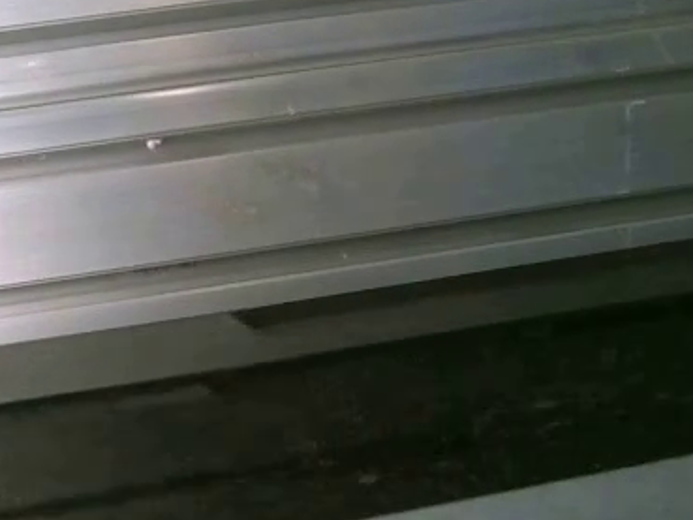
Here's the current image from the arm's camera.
What's the depth of the spot at <523, 162> in this frame? Approximately 25.1 centimetres.
From where this photo was taken, how far away is the spot at <104, 119>? Roughly 22.6 centimetres from the viewpoint.
distance from camera to the spot at <470, 171>? Approximately 24.8 centimetres.
At what distance from the camera does the spot at <680, 132> appear? 26.1 centimetres.
depth from camera for the spot at <235, 256> Roughly 23.6 centimetres from the viewpoint.
depth from camera for the spot at <536, 198> About 25.2 centimetres from the camera.
